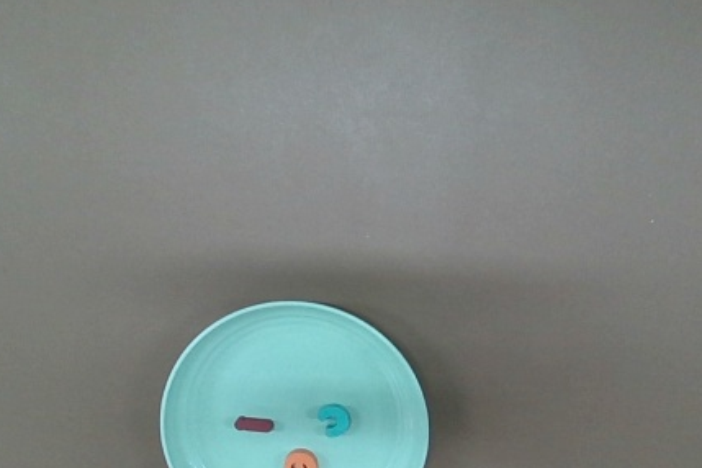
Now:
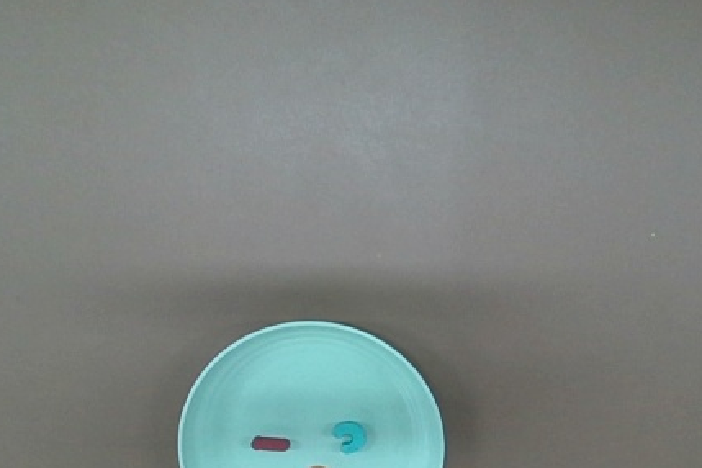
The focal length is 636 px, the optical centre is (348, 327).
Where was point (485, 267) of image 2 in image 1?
[476, 251]
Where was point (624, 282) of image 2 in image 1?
[620, 270]
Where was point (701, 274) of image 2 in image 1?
[701, 263]
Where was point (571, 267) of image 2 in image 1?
[566, 253]
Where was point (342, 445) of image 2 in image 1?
[326, 429]
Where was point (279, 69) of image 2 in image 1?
[268, 42]
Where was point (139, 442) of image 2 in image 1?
[124, 419]
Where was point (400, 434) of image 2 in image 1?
[385, 419]
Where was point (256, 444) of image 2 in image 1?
[239, 424]
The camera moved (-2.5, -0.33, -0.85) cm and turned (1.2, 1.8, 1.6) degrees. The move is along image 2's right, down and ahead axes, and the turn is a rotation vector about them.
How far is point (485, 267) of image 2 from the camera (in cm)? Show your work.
Match in image 1: (476, 251)
Lens distortion: small
Corrected for the turn = (476, 251) rotated by (-1.2, -1.8, -1.6) degrees = (453, 262)
Parallax in x = 453 - 485 = -32 px
Pixels from centre = 453 - 348 = 105 px
Depth = (focal length * move right - pixels from centre * move ahead) / parallax = (636 * (-2.5) - 105 * (-0.85)) / (-32) = (-1590 - (-89.25)) / (-32) = -1500.75 / (-32) = 46.9 cm
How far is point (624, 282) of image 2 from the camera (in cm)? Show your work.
Match in image 1: (620, 270)
Lens distortion: small
Corrected for the turn = (620, 270) rotated by (-1.2, -1.8, -1.6) degrees = (595, 277)
Parallax in x = 595 - 624 = -29 px
Pixels from centre = 595 - 348 = 247 px
Depth = (focal length * move right - pixels from centre * move ahead) / parallax = (636 * (-2.5) - 247 * (-0.85)) / (-29) = (-1590 - (-209.95)) / (-29) = -1380.05 / (-29) = 47.6 cm
